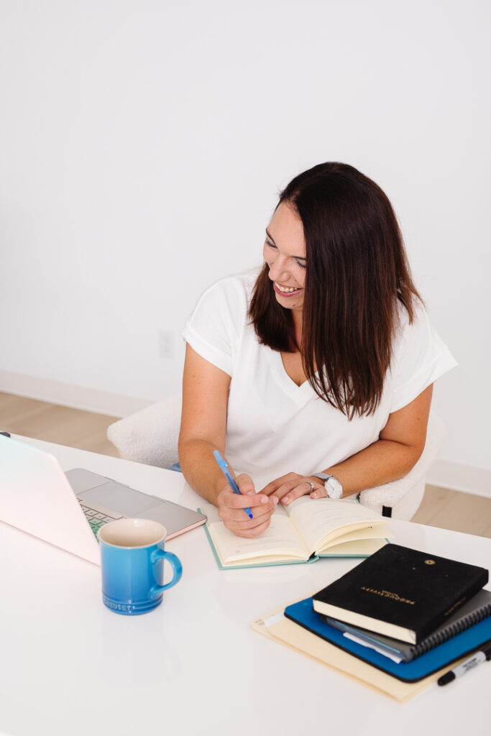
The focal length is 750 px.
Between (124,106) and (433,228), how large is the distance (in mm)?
1459

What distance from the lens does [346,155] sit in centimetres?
287

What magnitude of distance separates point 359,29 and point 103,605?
243 centimetres

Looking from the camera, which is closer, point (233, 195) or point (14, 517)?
point (14, 517)

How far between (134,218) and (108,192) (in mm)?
179

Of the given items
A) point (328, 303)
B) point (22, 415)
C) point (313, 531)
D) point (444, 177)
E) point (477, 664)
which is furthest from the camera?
point (22, 415)

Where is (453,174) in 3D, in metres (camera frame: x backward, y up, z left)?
(-2.71, 0.70, -0.75)

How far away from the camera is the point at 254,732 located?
74 cm

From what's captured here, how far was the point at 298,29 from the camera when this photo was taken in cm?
285

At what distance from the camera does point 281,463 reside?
1.63 metres

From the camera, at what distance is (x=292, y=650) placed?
2.86ft

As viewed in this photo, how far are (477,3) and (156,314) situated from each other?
70.3 inches

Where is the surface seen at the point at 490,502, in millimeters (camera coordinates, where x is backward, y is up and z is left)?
(-2898, -516, -943)

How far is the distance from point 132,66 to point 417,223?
55.6 inches

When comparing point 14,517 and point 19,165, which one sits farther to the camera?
point 19,165

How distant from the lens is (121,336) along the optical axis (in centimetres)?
356

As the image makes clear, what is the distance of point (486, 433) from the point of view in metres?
2.88

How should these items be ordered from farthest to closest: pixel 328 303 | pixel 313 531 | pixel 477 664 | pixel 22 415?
pixel 22 415 > pixel 328 303 > pixel 313 531 > pixel 477 664

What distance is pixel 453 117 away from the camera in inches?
105

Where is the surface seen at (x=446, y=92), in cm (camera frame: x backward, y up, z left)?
(-265, 97, -71)

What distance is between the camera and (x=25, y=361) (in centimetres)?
388

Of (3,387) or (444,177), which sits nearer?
(444,177)

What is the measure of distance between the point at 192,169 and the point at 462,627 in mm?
2625
